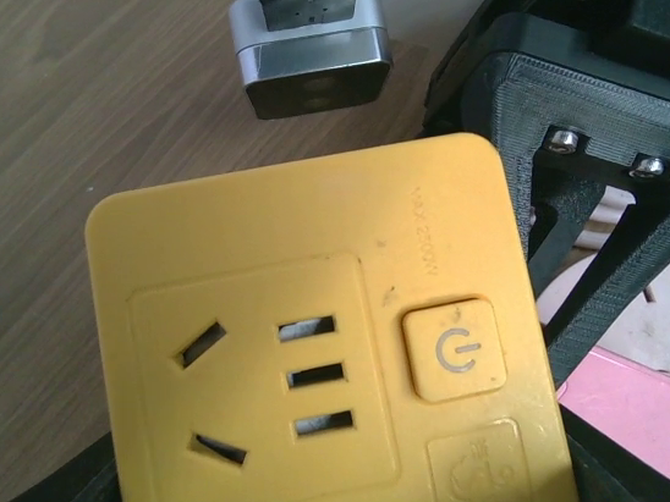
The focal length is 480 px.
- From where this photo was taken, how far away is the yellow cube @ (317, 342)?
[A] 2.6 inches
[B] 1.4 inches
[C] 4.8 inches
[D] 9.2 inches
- [A]
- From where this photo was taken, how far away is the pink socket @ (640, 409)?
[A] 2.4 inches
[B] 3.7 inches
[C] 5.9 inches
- [C]
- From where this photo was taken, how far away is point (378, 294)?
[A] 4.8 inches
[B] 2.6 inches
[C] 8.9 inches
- [B]
